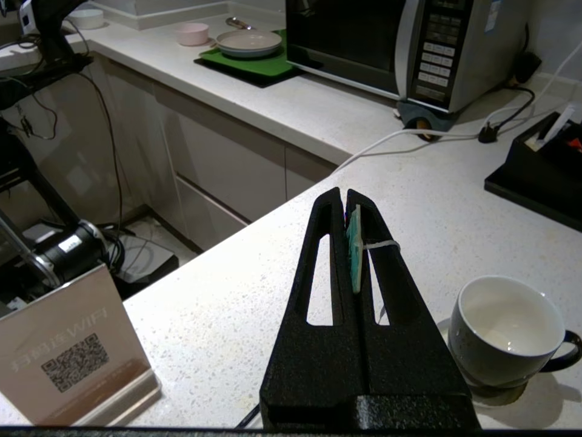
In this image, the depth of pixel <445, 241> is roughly 56.2 cm.
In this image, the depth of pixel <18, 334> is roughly 28.3 cm.
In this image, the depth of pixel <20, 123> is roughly 125.6 cm.
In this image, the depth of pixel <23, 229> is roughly 150.6 cm.
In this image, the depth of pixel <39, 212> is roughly 153.5 cm.
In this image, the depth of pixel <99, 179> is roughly 168.3 cm.
